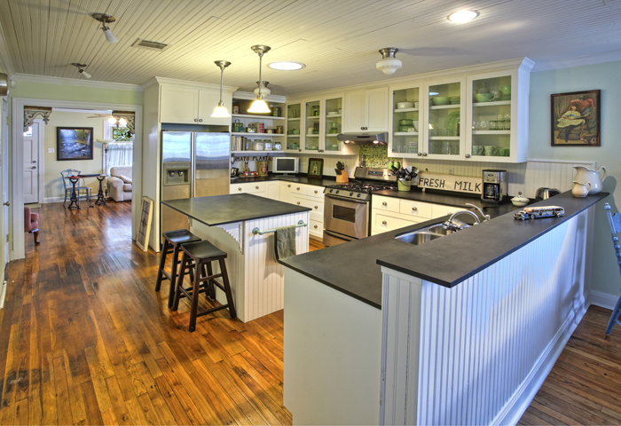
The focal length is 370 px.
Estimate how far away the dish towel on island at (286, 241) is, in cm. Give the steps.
Opposite edges: (295, 225), (277, 262)
True span ≈ 33.9 cm
Span in pixels = √((295 − 277)² + (262 − 225)²) = 41 px
Depth = focal length × true span / span in pixels = 370 × 33.9 / 41 = 305.9 cm
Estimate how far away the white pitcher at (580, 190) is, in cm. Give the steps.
Opposite edges: (571, 188), (590, 188)
True span ≈ 15.0 cm
Span in pixels = 590 − 571 = 19 px
Depth = focal length × true span / span in pixels = 370 × 15.0 / 19 = 292.1 cm
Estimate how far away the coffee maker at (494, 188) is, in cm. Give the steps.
Opposite edges: (494, 169), (494, 202)
True span ≈ 34.2 cm
Span in pixels = 202 − 169 = 33 px
Depth = focal length × true span / span in pixels = 370 × 34.2 / 33 = 383.5 cm
